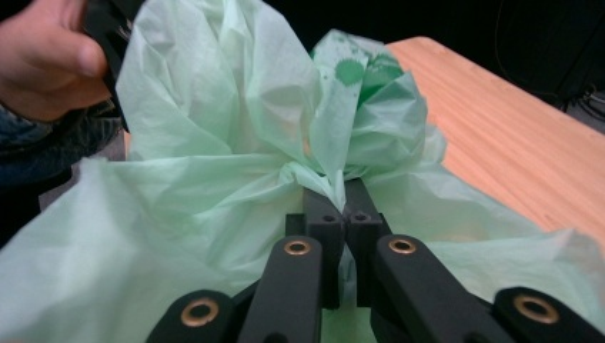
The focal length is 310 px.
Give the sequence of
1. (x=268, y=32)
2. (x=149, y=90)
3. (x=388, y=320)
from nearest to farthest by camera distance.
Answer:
1. (x=388, y=320)
2. (x=268, y=32)
3. (x=149, y=90)

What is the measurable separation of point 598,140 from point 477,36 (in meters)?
1.215

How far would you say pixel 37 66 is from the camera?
0.660ft

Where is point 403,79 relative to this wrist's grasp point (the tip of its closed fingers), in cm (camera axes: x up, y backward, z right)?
(4.1, -0.3, 2.9)

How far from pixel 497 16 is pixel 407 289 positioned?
1.676 metres

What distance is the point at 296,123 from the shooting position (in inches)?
4.45

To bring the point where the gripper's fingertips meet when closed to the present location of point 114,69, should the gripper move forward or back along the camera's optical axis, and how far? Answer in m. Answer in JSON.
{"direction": "forward", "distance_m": 0.064}

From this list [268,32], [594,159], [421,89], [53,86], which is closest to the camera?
[268,32]

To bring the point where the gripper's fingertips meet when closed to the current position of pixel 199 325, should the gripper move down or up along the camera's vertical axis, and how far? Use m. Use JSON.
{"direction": "down", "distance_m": 0.019}

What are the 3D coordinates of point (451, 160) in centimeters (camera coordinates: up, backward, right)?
(1.3, -39.2, 19.0)

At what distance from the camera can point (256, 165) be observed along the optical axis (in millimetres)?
124

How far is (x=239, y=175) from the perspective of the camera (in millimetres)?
124

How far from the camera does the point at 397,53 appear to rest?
59.5cm

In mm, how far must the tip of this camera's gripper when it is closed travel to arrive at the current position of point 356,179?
12

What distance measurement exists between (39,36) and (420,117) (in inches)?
8.72

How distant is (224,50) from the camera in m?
0.128

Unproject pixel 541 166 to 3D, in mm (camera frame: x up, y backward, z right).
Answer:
(6, -381, 297)

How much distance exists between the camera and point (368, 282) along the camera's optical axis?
8.0 cm

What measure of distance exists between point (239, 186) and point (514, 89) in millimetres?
544

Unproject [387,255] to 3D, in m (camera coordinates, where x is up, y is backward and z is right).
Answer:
(-0.018, -0.067, 0.018)

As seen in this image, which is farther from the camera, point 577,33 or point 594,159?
point 577,33

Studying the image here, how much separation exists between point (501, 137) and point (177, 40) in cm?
43.2

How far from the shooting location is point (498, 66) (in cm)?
145.0

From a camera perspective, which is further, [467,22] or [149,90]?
[467,22]

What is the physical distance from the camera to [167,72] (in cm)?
13.5

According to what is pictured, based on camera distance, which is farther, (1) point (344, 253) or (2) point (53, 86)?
(2) point (53, 86)

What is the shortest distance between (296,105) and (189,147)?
0.180ft
